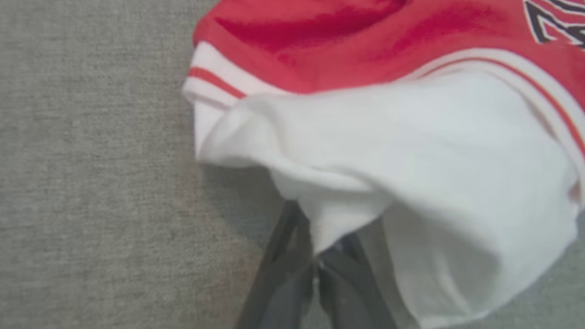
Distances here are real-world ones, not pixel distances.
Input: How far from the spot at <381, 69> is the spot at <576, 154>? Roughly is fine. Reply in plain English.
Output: Around 0.06m, point to point.
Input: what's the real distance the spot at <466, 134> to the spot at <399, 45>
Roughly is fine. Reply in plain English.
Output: They're about 0.05m apart.
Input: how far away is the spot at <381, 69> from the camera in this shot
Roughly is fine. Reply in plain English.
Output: 0.12m.
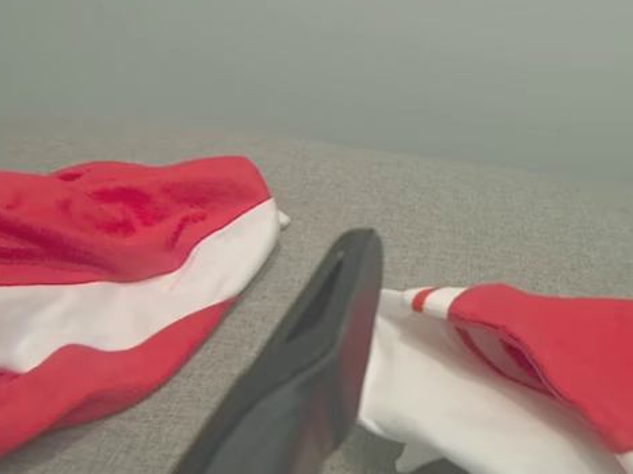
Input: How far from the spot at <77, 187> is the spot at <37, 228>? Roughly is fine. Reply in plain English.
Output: Around 0.04m, point to point.
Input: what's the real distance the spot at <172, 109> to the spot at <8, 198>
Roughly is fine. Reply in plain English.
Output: They're about 0.46m apart.
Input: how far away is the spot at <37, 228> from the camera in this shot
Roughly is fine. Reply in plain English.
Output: 0.27m.
